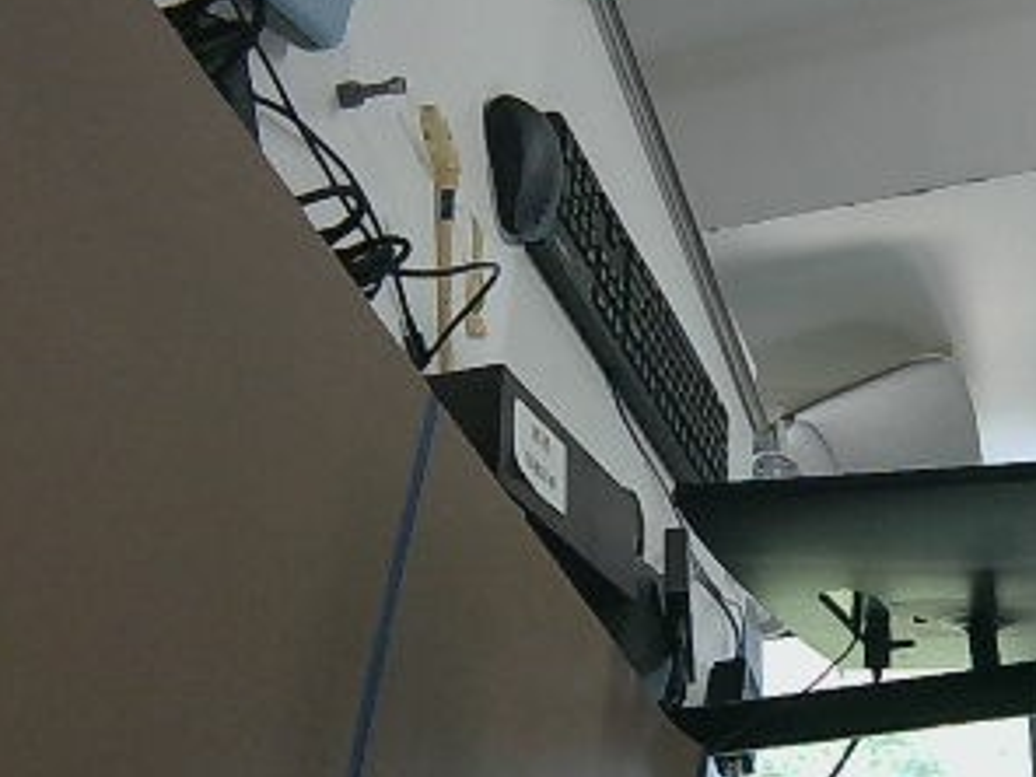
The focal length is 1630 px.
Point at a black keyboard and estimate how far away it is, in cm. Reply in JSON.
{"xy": [621, 313], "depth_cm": 136.5}
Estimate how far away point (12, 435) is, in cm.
51.6
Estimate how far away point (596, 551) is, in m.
1.101
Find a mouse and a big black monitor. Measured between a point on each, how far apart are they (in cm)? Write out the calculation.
Mouse: at (519, 138), depth ≈ 118.7 cm
Big black monitor: at (978, 575), depth ≈ 115.9 cm
Gap across the image ≈ 45.9 cm
Depth gap = 118.7 - 115.9 = 2.8 cm
Distance = sqrt(gap across the image^2 + depth gap^2) = sqrt(45.9^2 + 2.8^2) = 46.0 cm
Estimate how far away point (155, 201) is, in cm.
60.7
